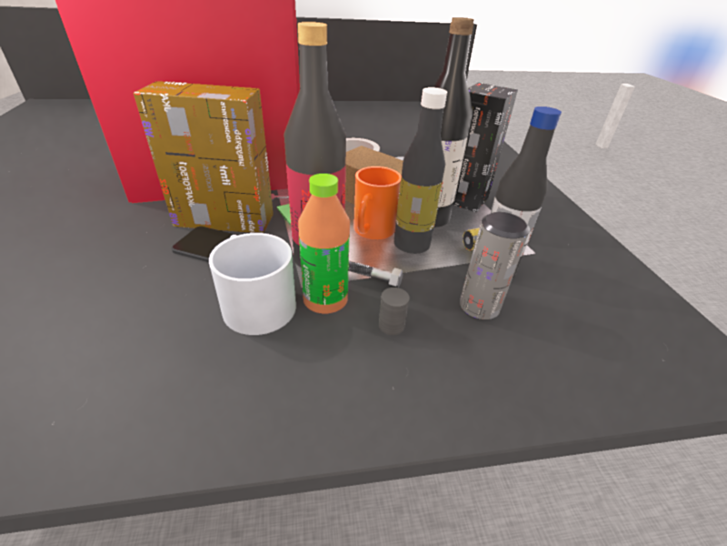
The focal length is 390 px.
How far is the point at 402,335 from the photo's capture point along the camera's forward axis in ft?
1.589

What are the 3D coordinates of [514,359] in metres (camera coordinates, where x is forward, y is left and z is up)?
(0.463, -0.177, -0.102)

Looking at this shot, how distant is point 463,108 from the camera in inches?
22.27

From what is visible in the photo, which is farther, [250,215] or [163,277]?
[250,215]

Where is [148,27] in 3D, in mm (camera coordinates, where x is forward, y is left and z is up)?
(554, 302, 344)

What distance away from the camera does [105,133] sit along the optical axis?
62.1cm

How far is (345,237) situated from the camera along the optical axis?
451 mm

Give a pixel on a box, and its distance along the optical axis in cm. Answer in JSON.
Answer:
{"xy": [209, 154], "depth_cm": 56.2}

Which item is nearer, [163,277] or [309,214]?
[309,214]

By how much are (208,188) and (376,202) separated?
0.837 feet

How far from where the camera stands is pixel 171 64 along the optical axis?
0.588 meters

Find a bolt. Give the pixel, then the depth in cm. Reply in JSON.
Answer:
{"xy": [377, 273], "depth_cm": 54.7}

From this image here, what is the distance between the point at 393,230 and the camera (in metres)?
0.656

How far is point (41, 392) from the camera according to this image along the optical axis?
0.400m

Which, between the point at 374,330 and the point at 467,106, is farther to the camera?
the point at 467,106

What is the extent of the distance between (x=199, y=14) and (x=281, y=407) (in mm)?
550

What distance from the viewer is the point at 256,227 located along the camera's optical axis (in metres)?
0.633

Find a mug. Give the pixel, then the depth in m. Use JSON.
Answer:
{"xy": [258, 295], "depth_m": 0.436}

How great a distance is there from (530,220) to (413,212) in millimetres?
158

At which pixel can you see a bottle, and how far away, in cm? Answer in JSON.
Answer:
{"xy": [422, 177], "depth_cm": 53.9}

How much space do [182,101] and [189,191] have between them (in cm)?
13.4
